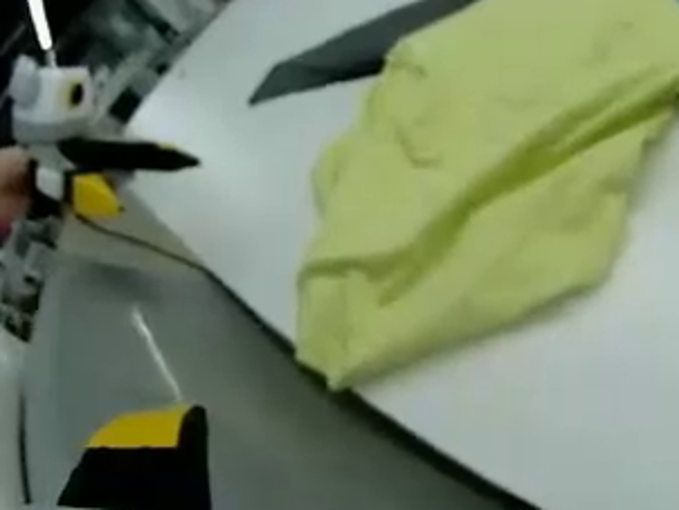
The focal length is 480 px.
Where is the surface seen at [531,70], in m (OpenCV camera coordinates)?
(0.129, -0.128, 0.294)

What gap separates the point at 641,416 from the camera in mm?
156

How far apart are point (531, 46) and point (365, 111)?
14.8 centimetres

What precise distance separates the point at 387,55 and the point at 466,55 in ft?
0.335

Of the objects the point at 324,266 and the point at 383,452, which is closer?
the point at 383,452

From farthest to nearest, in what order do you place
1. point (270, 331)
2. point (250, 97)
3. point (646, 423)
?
point (250, 97) → point (270, 331) → point (646, 423)

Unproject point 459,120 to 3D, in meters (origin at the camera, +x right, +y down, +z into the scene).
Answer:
(0.081, -0.093, 0.314)

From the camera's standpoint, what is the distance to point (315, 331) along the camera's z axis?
30.3 cm

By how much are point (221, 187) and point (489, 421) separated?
458 mm

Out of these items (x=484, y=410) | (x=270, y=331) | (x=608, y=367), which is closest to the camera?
(x=608, y=367)

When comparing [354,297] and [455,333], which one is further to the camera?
[354,297]

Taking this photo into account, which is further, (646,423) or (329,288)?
(329,288)

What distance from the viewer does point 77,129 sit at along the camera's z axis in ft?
1.336

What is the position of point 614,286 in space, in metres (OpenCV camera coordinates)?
(0.123, 0.017, 0.190)

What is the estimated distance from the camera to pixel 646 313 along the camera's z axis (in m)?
0.174

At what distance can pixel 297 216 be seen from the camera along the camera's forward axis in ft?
1.358

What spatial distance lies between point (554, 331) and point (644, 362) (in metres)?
0.047

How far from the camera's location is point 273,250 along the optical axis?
0.413 meters

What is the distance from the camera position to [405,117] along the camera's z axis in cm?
34.6

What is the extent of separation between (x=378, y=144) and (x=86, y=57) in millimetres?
5659

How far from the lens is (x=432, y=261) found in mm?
261

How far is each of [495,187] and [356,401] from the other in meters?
0.153

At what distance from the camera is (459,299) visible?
0.769ft
